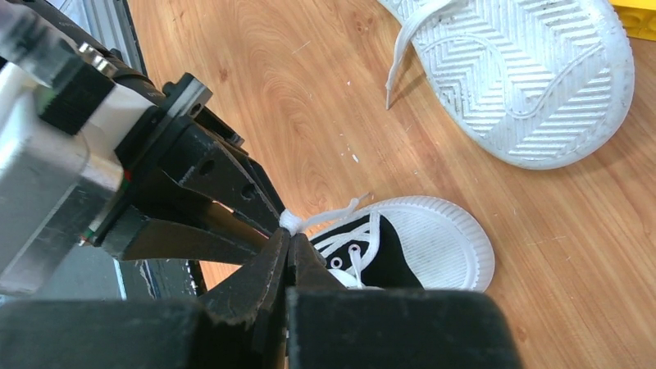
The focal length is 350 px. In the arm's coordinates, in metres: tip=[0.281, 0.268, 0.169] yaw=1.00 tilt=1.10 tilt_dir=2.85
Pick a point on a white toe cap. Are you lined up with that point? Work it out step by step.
White toe cap: pixel (445, 243)
Going straight down, the gripper lands at: (376, 242)
Offset right in the picture ~ 0.046 m
Offset up in the picture ~ -0.001 m
Picture right, in the arm's axes = (cos(yaw), sin(yaw)) = (cos(1.00), sin(1.00)) = (0.540, 0.841)
Picture up, in the arm's axes = (-sin(yaw), cos(yaw)) = (-0.841, 0.540)
Move = offset right * picture right + offset up * picture up = 0.046 * (0.540, 0.841) + (-0.001) * (-0.841, 0.540) = (0.026, 0.038) m
New position = tip + move = (0.281, 0.268) + (0.026, 0.038) = (0.307, 0.306) m
Distance to move = sqrt(0.026**2 + 0.038**2) = 0.046 m
Lined up (within 0.02 m)? 0.046 >= 0.02, so no
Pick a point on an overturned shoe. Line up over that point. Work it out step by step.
Overturned shoe: pixel (526, 74)
Going straight down, the gripper lands at: (376, 242)
Offset right in the picture ~ 0.098 m
Offset up in the picture ~ 0.093 m
Picture right, in the arm's axes = (cos(yaw), sin(yaw)) = (cos(1.00), sin(1.00)) = (0.540, 0.841)
Picture up, in the arm's axes = (-sin(yaw), cos(yaw)) = (-0.841, 0.540)
Move = offset right * picture right + offset up * picture up = 0.098 * (0.540, 0.841) + 0.093 * (-0.841, 0.540) = (-0.025, 0.133) m
New position = tip + move = (0.281, 0.268) + (-0.025, 0.133) = (0.256, 0.401) m
Distance to move = sqrt((-0.025)**2 + 0.133**2) = 0.135 m
Lined up before the move (within 0.02 m)? 0.135 >= 0.02, so no
